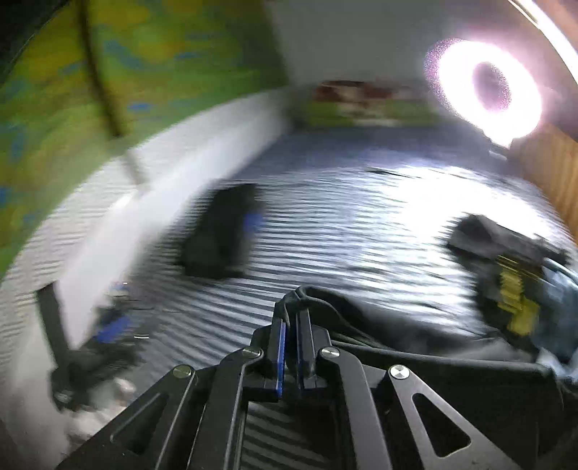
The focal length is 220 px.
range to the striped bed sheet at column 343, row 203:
58.9 centimetres
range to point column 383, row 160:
72.5 centimetres
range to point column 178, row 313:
45.8 centimetres
